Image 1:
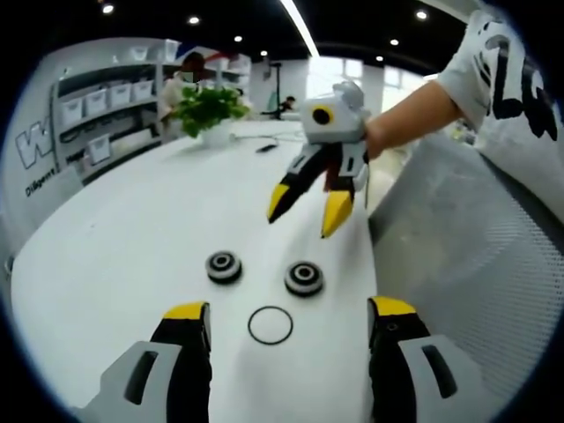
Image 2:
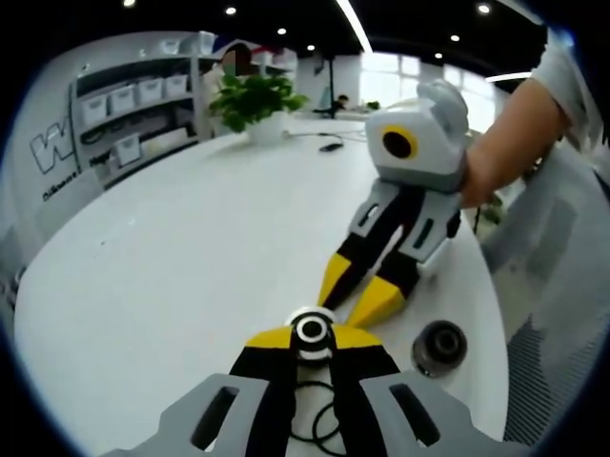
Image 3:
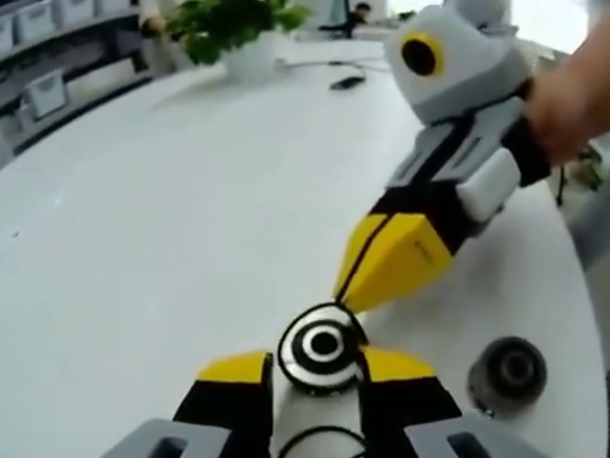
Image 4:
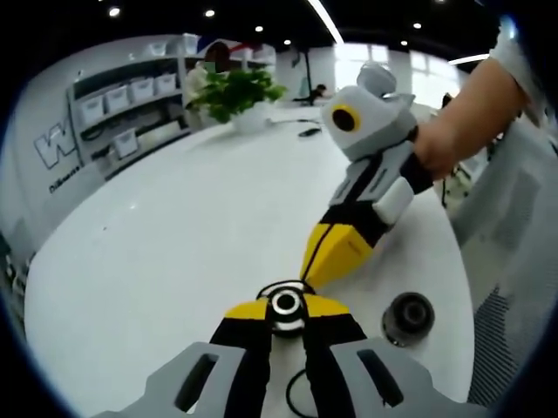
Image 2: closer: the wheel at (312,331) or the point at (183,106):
wheel at (312,331)
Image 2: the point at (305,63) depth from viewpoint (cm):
349.4
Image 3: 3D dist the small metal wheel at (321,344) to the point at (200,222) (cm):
16.2
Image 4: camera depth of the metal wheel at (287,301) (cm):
12.4
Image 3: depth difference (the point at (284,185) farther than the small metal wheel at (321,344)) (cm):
14.7
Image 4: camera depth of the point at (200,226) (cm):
23.5
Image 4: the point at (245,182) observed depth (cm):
32.7
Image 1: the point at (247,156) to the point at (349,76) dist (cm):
488.8
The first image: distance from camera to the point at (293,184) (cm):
22.7
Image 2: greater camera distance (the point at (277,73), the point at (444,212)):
point at (277,73)
